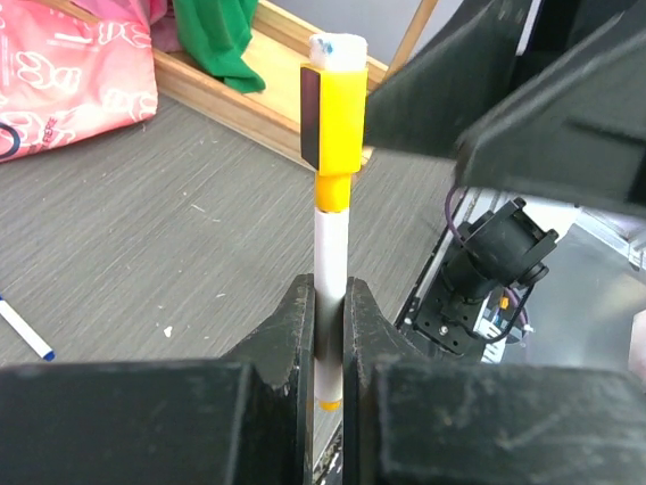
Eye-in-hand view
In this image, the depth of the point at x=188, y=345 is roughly 0.44 metres.
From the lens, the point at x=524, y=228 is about 0.46 metres away.
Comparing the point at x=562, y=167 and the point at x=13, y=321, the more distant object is the point at x=13, y=321.
